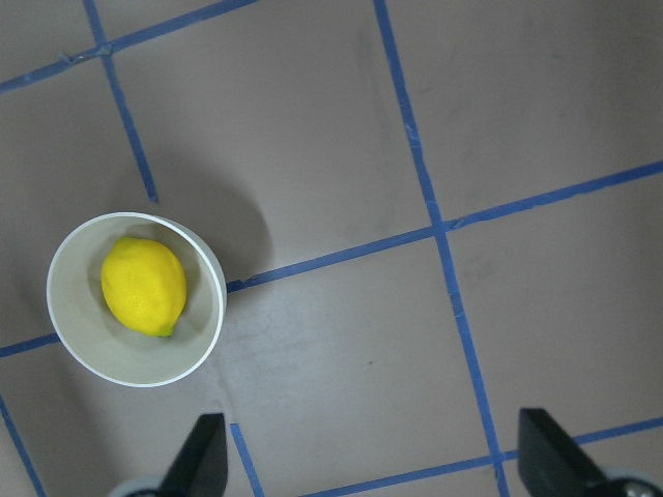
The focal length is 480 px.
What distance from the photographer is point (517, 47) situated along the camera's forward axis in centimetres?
40.0

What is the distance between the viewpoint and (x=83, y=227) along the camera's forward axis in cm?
38.7

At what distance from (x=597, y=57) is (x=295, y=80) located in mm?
252

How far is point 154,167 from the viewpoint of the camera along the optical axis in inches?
17.54

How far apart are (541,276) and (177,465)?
0.393m

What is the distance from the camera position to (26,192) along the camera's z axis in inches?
18.12

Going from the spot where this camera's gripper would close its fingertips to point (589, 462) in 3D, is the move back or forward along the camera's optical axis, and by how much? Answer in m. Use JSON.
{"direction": "back", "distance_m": 0.047}

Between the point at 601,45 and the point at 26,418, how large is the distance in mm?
661

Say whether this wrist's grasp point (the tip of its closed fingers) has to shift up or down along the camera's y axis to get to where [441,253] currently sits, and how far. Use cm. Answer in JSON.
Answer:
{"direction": "up", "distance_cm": 5.3}

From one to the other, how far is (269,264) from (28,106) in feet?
0.873

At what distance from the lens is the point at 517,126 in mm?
413

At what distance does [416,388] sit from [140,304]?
0.875ft

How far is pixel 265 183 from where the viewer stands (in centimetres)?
44.0

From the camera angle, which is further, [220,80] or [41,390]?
[41,390]

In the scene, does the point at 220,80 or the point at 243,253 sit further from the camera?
the point at 243,253

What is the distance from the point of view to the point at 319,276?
454 millimetres

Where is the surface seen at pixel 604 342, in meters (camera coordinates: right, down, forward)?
(0.250, 0.087, 0.445)

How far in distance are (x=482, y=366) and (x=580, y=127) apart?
0.231m

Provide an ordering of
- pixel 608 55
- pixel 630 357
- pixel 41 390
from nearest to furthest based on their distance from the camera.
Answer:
pixel 608 55 → pixel 630 357 → pixel 41 390

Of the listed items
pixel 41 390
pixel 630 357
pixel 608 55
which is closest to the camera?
pixel 608 55

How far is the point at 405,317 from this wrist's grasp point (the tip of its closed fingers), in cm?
30.0

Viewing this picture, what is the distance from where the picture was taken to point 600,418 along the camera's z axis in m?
0.460

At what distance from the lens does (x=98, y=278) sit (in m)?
0.446

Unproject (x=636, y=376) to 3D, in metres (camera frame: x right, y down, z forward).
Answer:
(0.283, 0.120, 0.449)

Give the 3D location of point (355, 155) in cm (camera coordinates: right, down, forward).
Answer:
(2.0, -8.3, 42.8)

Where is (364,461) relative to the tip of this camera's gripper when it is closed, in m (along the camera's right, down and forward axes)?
(0.019, 0.158, 0.328)
